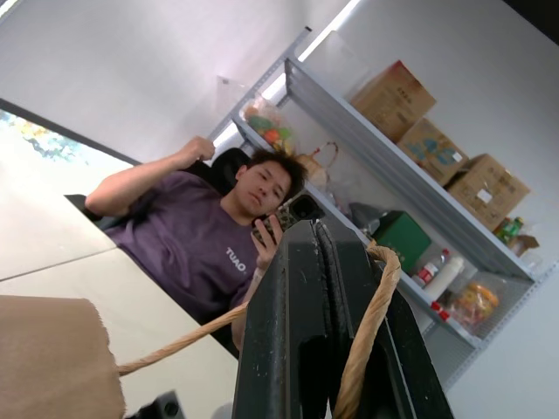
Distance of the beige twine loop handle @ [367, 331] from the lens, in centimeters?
Around 5.8 cm.

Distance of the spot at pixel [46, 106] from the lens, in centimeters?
Around 98.0 cm.

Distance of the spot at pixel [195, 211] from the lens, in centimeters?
Around 99.7 cm.

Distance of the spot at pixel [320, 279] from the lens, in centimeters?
Around 6.6 cm.

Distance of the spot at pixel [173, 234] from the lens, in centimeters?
Around 91.0 cm.

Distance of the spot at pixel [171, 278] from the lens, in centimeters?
Around 85.3 cm.

